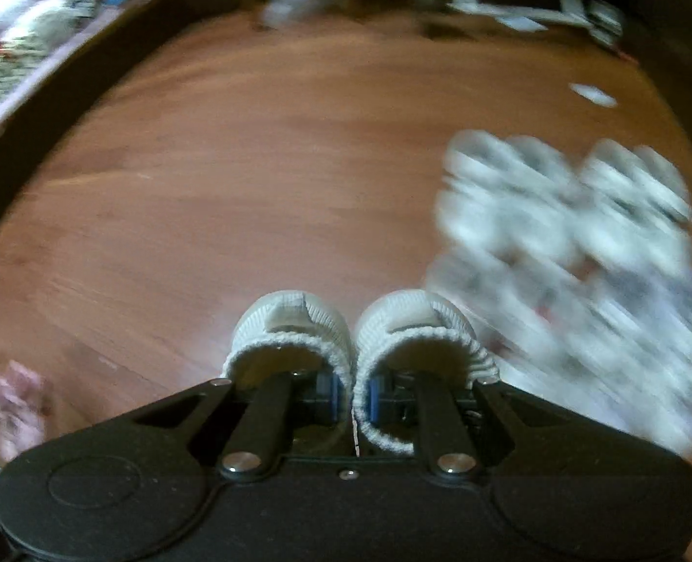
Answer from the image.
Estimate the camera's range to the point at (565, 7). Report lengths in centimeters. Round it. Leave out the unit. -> 55
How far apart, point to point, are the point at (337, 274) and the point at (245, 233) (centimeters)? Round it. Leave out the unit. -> 13
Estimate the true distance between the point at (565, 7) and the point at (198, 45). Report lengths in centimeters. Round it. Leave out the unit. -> 115
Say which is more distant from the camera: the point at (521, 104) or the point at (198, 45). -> point at (198, 45)
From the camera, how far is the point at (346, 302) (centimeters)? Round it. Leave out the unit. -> 33
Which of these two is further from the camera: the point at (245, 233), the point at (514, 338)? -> point at (245, 233)
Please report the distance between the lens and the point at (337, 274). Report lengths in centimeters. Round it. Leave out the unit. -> 35
